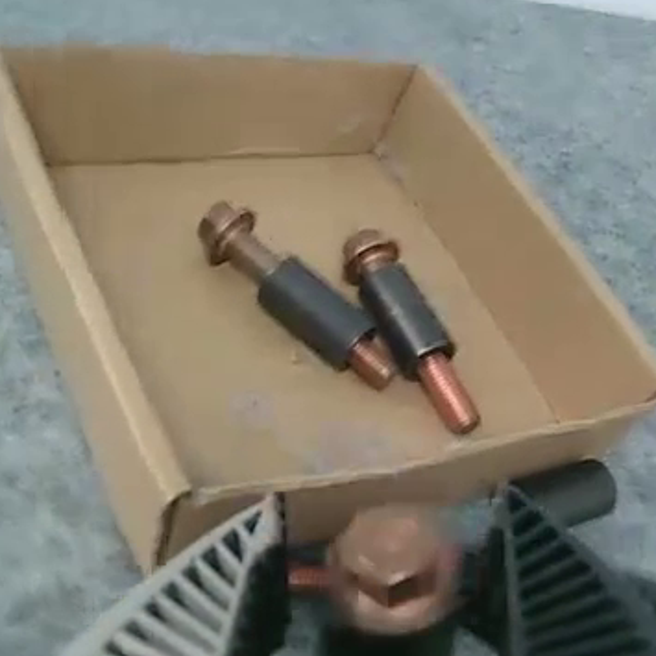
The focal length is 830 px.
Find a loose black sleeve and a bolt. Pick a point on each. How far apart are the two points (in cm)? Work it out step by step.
Loose black sleeve: at (570, 494), depth ~ 22.2 cm
Bolt: at (392, 577), depth ~ 12.1 cm
Offset across the image ~ 4.8 cm
Depth offset = 22.2 - 12.1 = 10.1 cm
Total distance = sqrt(offset across the image**2 + depth offset**2) = sqrt(4.8**2 + 10.1**2) = 11.2 cm
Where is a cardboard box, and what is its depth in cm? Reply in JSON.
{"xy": [76, 326], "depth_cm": 18.2}
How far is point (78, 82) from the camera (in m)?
0.236
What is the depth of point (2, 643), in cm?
16.1
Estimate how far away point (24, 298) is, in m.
0.207
